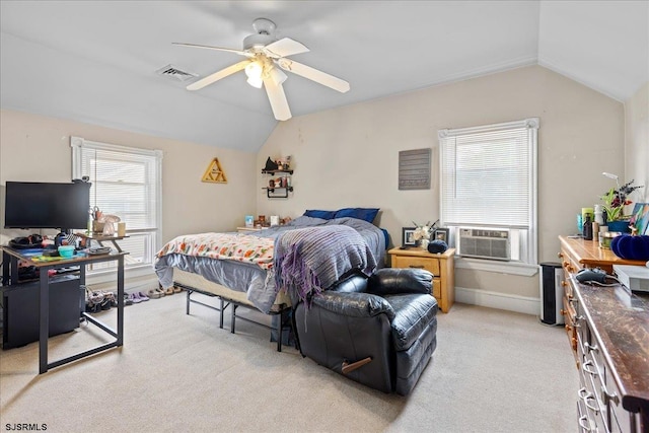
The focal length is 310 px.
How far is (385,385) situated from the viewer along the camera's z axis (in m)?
1.98

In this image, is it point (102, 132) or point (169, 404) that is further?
point (102, 132)

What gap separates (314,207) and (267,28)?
2953mm

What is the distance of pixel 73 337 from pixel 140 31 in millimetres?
2897

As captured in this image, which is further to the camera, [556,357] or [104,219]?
[104,219]

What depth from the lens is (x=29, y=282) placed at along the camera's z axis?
2.90 m

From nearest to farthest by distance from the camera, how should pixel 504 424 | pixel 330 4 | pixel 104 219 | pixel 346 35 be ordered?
pixel 504 424
pixel 330 4
pixel 346 35
pixel 104 219

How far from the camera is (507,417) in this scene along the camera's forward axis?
1832mm

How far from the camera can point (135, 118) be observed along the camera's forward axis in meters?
4.11

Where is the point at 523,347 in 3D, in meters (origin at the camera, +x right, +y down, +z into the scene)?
(1.73, 1.13, 2.69)

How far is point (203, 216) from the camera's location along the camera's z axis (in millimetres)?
5125

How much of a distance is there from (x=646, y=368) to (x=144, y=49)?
399cm

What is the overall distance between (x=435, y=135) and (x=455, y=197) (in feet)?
2.80

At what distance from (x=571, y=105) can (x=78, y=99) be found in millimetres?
5414

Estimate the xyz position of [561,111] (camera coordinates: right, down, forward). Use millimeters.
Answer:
(2519, -1122, 3303)

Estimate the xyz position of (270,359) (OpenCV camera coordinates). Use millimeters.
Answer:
(-442, 1166, 2531)

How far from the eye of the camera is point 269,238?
126 inches

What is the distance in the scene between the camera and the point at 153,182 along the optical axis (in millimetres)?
4512

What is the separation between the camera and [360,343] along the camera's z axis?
6.56 ft

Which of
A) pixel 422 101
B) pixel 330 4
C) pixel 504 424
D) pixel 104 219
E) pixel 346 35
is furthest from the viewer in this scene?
pixel 422 101

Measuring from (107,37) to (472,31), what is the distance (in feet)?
10.9

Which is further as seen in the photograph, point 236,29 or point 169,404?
point 236,29

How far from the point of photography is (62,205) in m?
2.99
